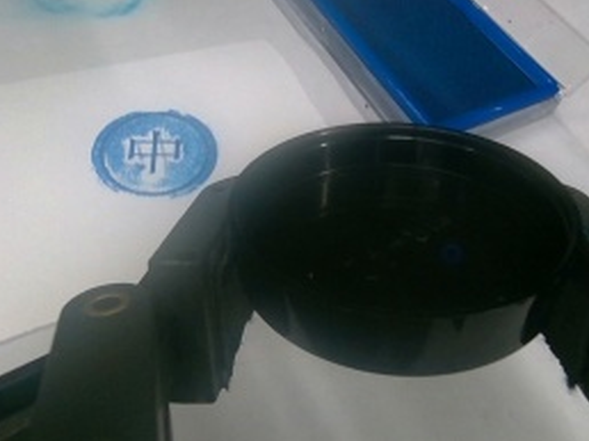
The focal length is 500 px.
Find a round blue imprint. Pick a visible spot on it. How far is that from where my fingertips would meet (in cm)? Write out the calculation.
Where the fingertips would meet: at (384, 236), depth ~ 11.2 cm
Round blue imprint: at (154, 151), depth ~ 18.8 cm
Forward = object depth - fingertip depth = 18.8 - 11.2 = 7.6 cm
Right of the fingertips ~ -8.2 cm
Down from the fingertips ~ -2.7 cm
Straight-line distance = sqrt(forward**2 + right**2 + down**2) = sqrt(7.6**2 + (-8.2)**2 + (-2.7)**2) = 11.5 cm
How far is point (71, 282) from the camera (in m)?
0.155
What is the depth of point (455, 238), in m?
0.109
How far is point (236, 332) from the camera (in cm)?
8.4
